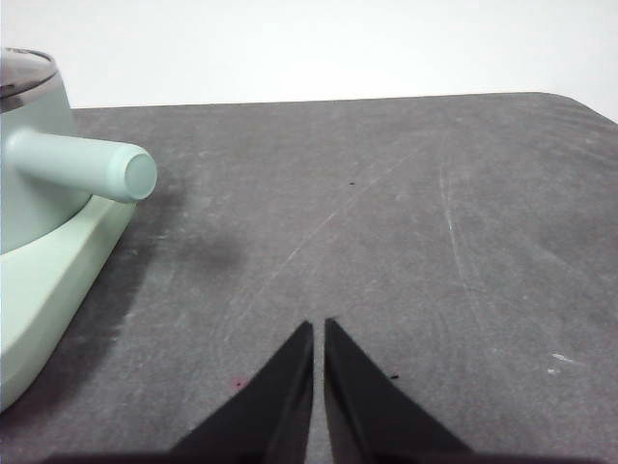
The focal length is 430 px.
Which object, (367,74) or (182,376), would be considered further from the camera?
(367,74)

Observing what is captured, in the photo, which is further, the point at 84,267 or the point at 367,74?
the point at 367,74

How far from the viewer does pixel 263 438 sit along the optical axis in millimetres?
69

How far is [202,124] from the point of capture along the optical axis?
2.017 feet

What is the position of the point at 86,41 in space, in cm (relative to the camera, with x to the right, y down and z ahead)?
(-33.4, -27.5, 63.5)

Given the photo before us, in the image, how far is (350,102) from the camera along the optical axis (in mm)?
688

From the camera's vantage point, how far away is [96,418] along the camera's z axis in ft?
0.770

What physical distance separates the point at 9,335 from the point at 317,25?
1.895ft

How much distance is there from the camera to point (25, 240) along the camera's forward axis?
0.272 m

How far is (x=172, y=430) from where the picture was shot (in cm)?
22.8

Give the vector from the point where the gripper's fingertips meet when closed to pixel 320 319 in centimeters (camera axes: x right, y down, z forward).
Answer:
(0.1, 3.0, 16.9)

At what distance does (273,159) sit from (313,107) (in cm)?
19.2

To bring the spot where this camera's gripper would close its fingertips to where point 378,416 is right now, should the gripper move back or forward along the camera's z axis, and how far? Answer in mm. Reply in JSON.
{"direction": "back", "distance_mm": 49}

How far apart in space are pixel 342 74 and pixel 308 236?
1.312 ft

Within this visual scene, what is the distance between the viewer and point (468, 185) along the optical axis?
0.450 metres

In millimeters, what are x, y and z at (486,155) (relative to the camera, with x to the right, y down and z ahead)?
(198, -88, 510)

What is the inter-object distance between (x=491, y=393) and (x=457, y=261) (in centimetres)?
12.1

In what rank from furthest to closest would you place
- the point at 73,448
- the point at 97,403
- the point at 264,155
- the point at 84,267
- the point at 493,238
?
1. the point at 264,155
2. the point at 493,238
3. the point at 84,267
4. the point at 97,403
5. the point at 73,448

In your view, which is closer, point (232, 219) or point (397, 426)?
point (397, 426)

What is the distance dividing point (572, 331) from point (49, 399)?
31.7cm

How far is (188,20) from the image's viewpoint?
629 mm

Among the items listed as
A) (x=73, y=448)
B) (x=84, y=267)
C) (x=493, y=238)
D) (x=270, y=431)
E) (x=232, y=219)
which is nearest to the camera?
(x=270, y=431)

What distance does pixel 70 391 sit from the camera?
249 mm

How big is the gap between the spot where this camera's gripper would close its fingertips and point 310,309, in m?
0.179

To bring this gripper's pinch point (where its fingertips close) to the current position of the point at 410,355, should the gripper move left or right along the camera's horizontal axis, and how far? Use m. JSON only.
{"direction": "right", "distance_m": 0.056}

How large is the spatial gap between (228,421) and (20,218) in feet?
0.839

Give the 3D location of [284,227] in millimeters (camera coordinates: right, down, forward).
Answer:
(-29, -3, 388)
